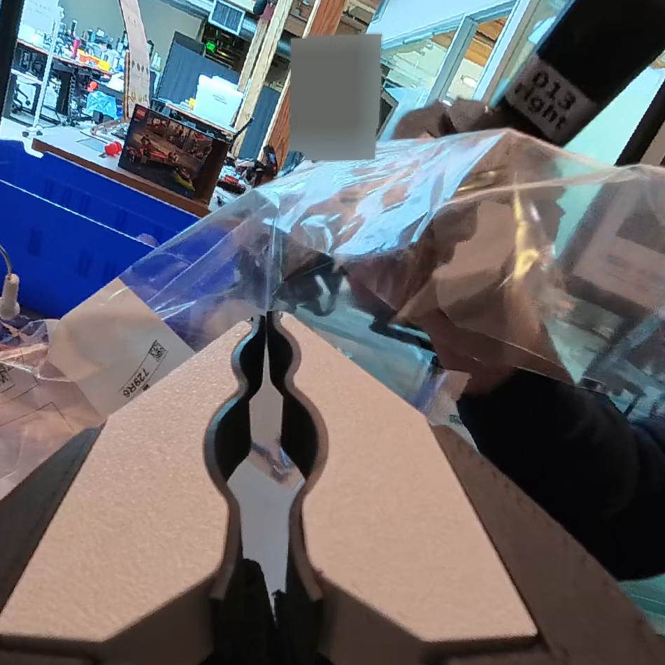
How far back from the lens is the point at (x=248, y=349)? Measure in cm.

Estimated at 11.8 cm.

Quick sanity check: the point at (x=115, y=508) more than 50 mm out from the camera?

Yes.

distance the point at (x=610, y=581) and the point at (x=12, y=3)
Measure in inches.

Around 66.0 in, point to point.

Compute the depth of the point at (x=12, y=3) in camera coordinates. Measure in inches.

Depth: 51.7 in.

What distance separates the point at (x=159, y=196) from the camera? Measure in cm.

Maybe 162.5 cm.

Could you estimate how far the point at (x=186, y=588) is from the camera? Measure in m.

About 0.065 m.

